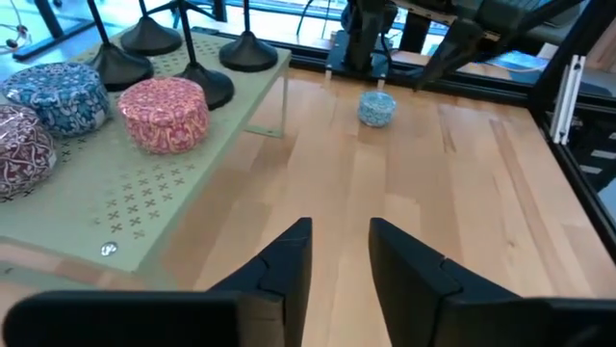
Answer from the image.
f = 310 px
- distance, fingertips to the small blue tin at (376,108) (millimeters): 426
